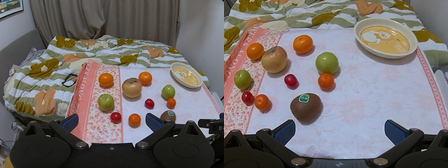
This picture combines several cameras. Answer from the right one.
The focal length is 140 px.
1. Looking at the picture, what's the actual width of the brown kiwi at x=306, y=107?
Roughly 6.2 centimetres
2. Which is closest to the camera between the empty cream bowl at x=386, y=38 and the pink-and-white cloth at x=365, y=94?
The pink-and-white cloth
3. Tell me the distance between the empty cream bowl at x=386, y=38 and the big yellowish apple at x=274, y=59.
Roughly 33.9 centimetres
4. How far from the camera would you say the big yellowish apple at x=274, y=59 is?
Roughly 31.5 centimetres
